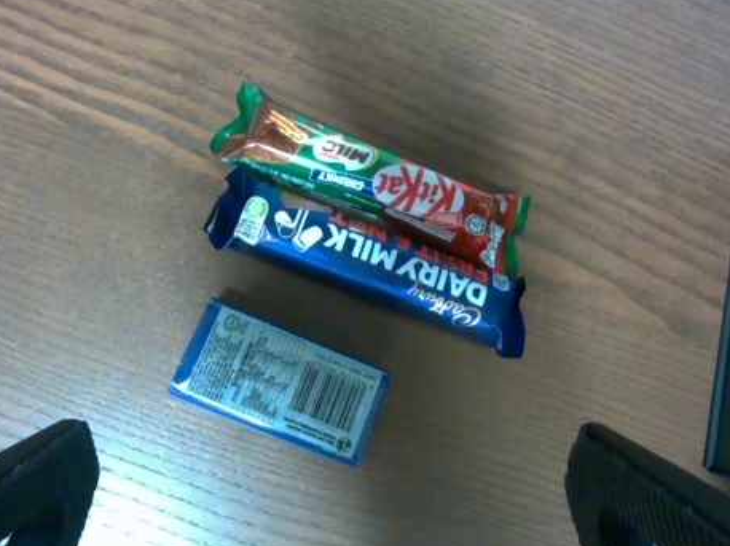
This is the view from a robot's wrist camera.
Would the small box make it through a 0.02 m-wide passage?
no
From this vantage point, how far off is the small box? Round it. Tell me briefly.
Looking through the camera, the small box is about 0.20 m away.
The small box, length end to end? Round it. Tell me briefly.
The actual length of the small box is close to 0.08 m.
